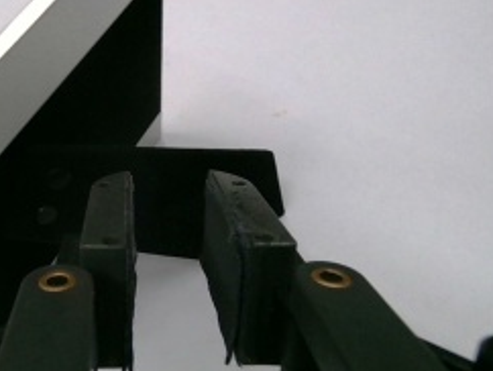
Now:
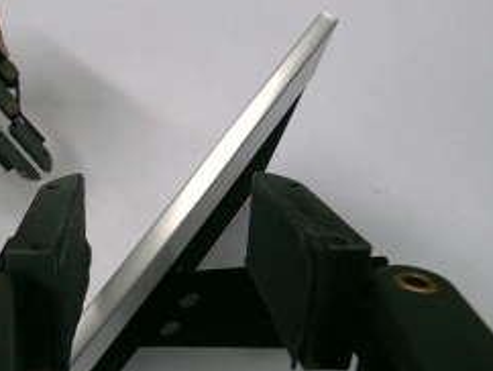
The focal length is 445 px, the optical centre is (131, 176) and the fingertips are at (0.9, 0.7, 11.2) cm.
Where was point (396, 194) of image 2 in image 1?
[294, 114]
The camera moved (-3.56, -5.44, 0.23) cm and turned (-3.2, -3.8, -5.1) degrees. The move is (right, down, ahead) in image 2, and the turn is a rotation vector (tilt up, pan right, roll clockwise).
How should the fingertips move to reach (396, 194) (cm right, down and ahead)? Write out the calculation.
Same point in image 1: (294, 114)
Lens distortion: small
With the camera's turn undone = (294, 114) rotated by (3.2, 3.8, 5.1) degrees = (336, 103)
Parallax in y = 103 − 194 = -91 px
Pixels from centre = 103 − 176 = -73 px
Depth = (focal length × move down − pixels from centre × move ahead) / parallax = (445 × (-5.44) − (-73) × 0.23) / (-91) = (-2420.8 − (-16.79)) / (-91) = -2404.01 / (-91) = 26.4 cm
Right of the camera ≈ 15.9 cm
Down from the camera ≈ 1.1 cm
Offset = (right, down, depth) − fingertips = (15.9, 1.1, 26.4) − (0.9, 0.7, 11.2) = (15.0, 0.4, 15.2) cm
Between the fingers? no
